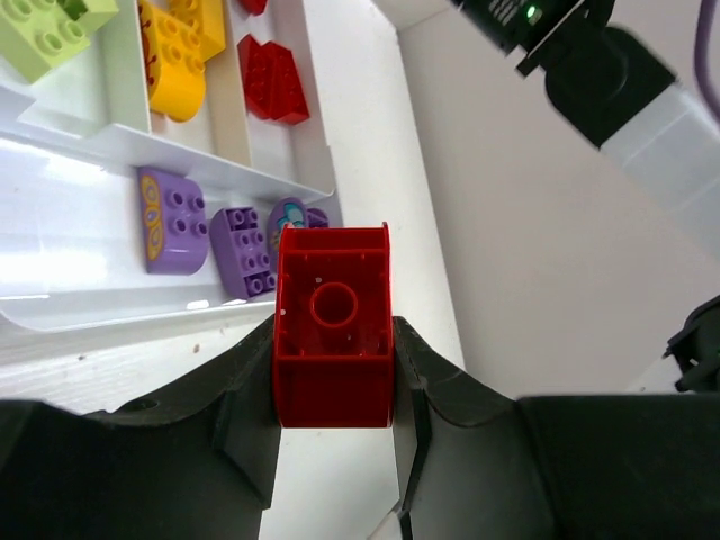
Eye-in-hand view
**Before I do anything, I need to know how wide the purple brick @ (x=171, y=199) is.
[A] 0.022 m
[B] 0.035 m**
[B]

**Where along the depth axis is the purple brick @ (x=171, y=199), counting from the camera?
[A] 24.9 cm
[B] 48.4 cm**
[A]

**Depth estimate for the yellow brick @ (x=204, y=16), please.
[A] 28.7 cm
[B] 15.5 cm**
[A]

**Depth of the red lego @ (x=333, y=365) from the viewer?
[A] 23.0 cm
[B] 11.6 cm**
[B]

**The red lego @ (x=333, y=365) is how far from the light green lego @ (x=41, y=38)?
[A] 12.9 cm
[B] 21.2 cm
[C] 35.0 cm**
[B]

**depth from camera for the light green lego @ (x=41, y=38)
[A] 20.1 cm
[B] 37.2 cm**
[A]

